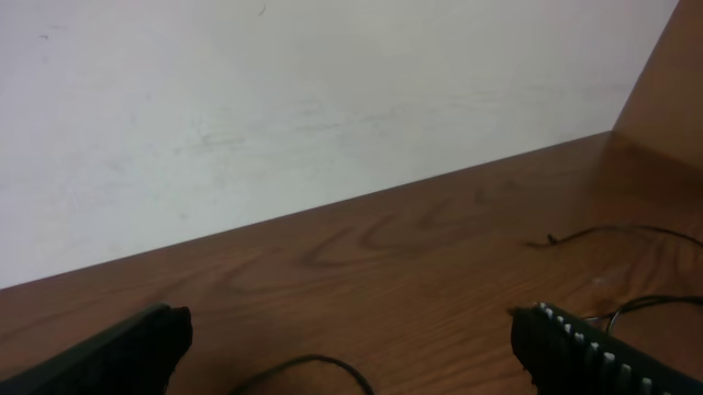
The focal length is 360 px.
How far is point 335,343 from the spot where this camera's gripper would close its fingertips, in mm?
334

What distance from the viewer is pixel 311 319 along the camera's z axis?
425 mm

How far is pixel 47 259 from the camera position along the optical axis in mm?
442

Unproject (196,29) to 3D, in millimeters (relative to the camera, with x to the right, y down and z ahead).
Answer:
(-168, -180, 376)

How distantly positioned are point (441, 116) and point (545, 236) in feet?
0.85

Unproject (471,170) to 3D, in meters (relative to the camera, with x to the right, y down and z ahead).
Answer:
(0.239, -0.057, 0.728)

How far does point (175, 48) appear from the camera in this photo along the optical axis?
37.8cm

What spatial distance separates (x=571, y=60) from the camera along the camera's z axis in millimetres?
699

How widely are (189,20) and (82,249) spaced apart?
32.0cm

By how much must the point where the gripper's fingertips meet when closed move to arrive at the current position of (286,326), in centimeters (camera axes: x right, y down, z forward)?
(-7.9, 11.6, 32.1)

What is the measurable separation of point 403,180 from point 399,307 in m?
0.28

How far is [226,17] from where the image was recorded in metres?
0.38

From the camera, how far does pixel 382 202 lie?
62.2 centimetres

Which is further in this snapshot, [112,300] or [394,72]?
[394,72]

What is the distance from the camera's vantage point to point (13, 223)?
40.2 cm

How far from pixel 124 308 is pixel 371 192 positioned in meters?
0.40

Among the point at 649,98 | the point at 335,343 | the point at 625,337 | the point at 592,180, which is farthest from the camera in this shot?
the point at 649,98

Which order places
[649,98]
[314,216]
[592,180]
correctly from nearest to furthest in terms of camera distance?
[314,216], [592,180], [649,98]

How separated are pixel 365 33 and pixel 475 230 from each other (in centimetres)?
34.2

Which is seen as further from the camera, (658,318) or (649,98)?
(649,98)

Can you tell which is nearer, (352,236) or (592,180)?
(352,236)

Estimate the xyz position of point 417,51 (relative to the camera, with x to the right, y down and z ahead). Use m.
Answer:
(0.092, -0.215, 0.519)

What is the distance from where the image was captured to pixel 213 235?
0.53 m

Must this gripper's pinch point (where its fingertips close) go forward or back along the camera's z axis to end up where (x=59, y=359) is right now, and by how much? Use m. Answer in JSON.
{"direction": "back", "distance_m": 0.032}

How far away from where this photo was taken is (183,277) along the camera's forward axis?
0.47 meters

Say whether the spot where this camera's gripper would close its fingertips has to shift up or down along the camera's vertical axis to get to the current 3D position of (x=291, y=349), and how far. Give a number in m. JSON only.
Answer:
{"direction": "down", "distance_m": 0.133}

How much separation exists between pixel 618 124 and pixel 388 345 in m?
0.91
